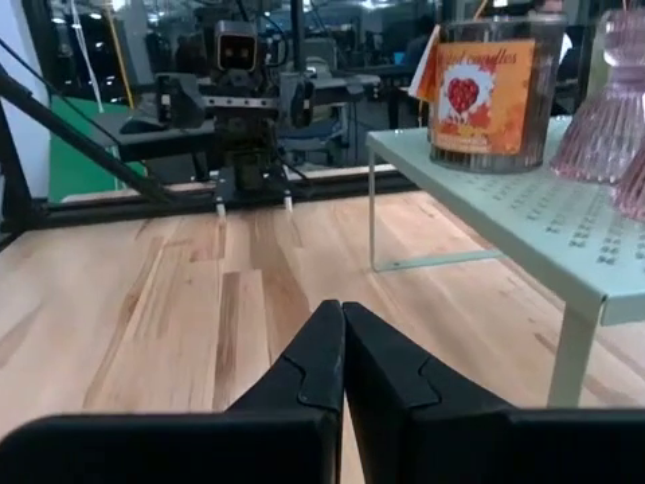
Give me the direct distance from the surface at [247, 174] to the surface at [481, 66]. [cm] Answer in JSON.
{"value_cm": 47.6}
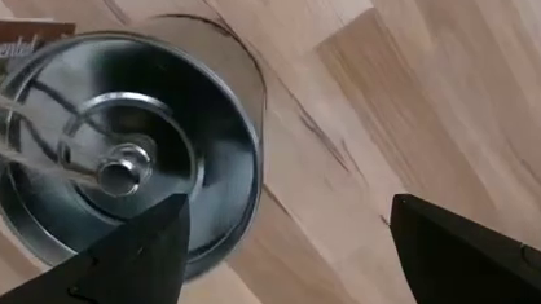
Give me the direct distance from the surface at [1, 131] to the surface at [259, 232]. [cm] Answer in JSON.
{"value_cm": 13.2}
